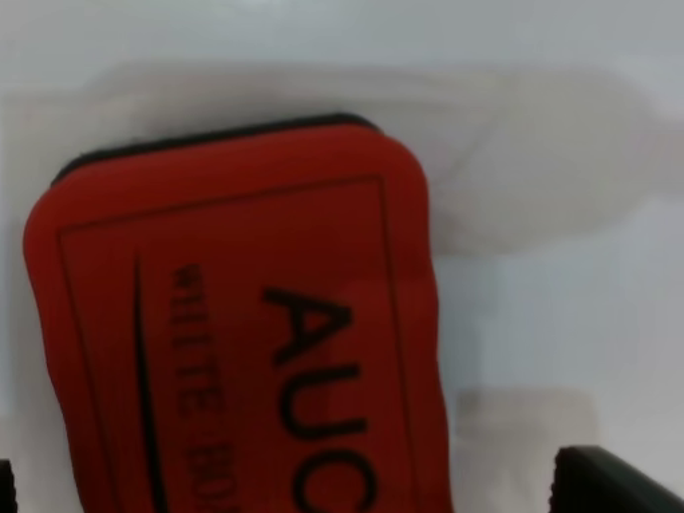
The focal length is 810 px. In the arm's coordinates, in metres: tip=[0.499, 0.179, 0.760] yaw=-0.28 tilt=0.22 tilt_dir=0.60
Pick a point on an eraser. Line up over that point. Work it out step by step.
Eraser: at (242, 371)
Going straight down, the gripper lands at: (285, 479)
Error right in the image: about -0.007 m
Error up in the image: about 0.021 m
Image right, in the arm's axes = (cos(yaw), sin(yaw)) = (cos(-0.28), sin(-0.28)) = (0.961, -0.276)
Image up, in the arm's axes = (-sin(yaw), cos(yaw)) = (0.276, 0.961)
Move = error right * image right + error up * image up = -0.007 * (0.961, -0.276) + 0.021 * (0.276, 0.961) = (-0.001, 0.022) m
Target = tip + move = (0.499, 0.179) + (-0.001, 0.022) = (0.498, 0.201) m
Length of the move = sqrt((-0.001)^2 + 0.022^2) = 0.022 m
Lined up already (within 0.02 m)? 0.022 >= 0.02, so no
